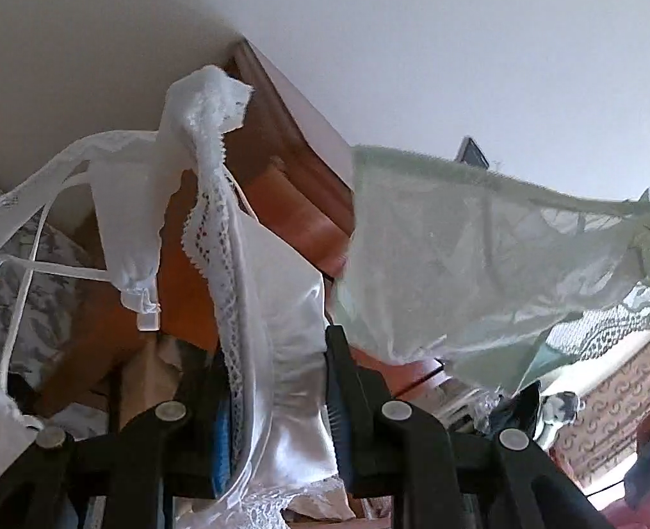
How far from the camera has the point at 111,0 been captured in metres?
0.42

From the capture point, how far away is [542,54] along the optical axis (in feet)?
2.26

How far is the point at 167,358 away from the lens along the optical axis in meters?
0.38

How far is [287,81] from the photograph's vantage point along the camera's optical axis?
0.57 m

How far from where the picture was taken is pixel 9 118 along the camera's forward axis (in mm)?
475

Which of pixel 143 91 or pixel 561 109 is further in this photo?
pixel 561 109

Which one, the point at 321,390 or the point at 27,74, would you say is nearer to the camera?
the point at 321,390

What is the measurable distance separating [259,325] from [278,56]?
0.59 meters

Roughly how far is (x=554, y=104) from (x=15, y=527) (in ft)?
3.48

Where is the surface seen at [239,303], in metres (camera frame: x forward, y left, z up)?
(0.100, 0.022, -0.010)

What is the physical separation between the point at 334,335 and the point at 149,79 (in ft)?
1.93

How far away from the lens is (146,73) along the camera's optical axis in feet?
1.71

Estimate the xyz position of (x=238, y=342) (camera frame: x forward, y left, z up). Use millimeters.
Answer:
(97, 21, -20)

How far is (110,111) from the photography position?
21.31 inches

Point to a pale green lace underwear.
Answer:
(490, 258)

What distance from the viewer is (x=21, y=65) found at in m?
0.43

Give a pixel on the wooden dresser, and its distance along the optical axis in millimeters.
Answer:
(279, 154), 293 millimeters

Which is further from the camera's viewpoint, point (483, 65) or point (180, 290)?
point (483, 65)

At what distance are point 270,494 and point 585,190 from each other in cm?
131.6
